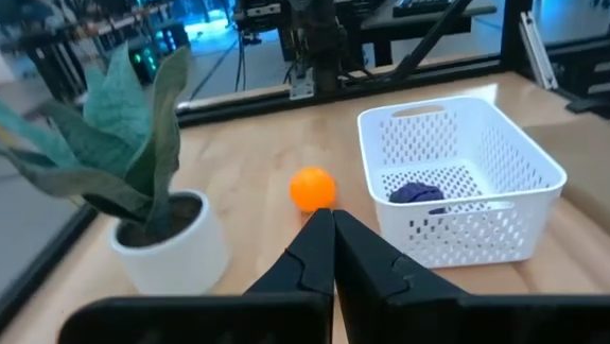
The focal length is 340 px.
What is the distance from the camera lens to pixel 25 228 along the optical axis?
6.733ft

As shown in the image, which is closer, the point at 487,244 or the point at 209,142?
the point at 487,244

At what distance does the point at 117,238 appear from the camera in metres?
0.316

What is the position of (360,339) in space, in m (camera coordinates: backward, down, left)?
(-0.077, 0.037, -0.012)

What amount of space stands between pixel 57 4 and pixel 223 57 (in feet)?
5.365

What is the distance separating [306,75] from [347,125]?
23.2 cm

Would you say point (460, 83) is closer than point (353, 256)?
No

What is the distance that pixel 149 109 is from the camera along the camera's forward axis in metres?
0.325

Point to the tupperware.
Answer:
(455, 190)

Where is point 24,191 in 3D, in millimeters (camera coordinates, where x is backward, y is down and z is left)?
(-2473, 143, 2043)

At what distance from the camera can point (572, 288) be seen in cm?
27.1

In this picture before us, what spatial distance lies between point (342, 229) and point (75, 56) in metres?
4.257

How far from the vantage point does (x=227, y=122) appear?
2.305 ft

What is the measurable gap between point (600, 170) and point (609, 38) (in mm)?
469

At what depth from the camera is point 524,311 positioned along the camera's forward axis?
1.41 inches

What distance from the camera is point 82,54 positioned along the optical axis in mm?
3480

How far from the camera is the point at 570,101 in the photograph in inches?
20.36

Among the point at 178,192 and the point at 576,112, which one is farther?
the point at 576,112
